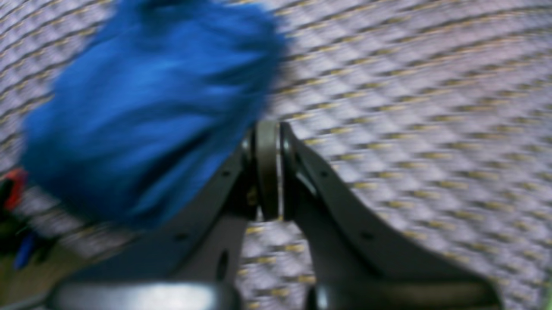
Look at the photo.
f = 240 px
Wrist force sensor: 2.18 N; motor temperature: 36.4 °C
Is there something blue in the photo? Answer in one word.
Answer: Yes
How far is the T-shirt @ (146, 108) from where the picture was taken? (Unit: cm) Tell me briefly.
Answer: About 19.7 cm.
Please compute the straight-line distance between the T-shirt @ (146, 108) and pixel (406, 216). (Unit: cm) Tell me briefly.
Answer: ~24.7 cm
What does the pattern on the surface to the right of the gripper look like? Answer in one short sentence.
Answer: It has a repeating woven-looking pattern of light and dark patches.
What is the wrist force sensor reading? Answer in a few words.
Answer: 2.18 N
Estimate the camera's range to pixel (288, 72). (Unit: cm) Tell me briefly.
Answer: I'd estimate 23.1 cm.
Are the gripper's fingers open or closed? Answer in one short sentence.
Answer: The gripper's fingers look closed, with their tips together.
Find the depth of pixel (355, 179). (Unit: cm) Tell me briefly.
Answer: It's roughly 21.7 cm from the lens.
